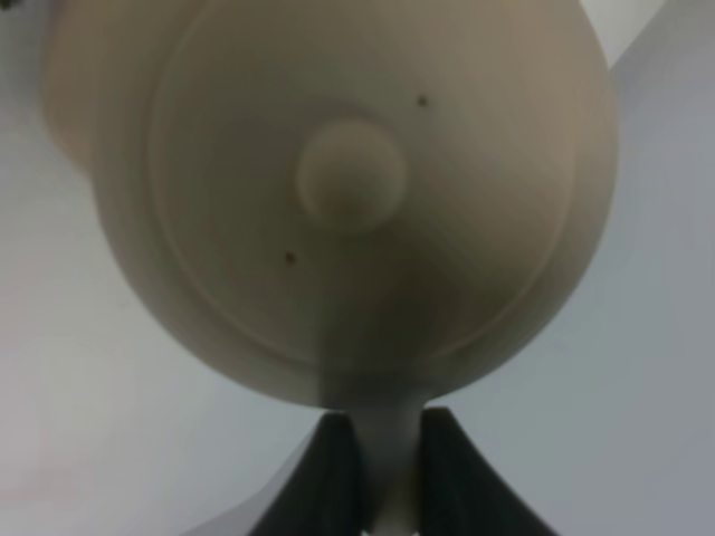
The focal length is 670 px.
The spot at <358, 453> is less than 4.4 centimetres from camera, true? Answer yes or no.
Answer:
no
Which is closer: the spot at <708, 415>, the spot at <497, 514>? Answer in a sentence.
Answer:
Between the spot at <708, 415> and the spot at <497, 514>, the lens is nearest to the spot at <497, 514>.
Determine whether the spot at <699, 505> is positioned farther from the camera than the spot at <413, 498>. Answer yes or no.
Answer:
yes
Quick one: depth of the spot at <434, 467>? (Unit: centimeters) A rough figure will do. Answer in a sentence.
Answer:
Relative to the camera, the spot at <434, 467> sits at a depth of 9 centimetres.
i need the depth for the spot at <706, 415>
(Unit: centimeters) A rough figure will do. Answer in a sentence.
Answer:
The camera sees the spot at <706, 415> at a depth of 47 centimetres.
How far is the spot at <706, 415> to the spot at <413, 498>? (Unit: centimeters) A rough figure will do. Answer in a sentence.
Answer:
Taking depth into account, the spot at <706, 415> and the spot at <413, 498> are 43 centimetres apart.
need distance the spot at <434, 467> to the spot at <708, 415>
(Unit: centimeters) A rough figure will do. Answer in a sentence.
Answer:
A string stretched from the spot at <434, 467> to the spot at <708, 415> would measure 44 centimetres.
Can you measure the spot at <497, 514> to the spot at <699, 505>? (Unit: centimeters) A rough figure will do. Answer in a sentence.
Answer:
From the spot at <497, 514> to the spot at <699, 505> it is 50 centimetres.
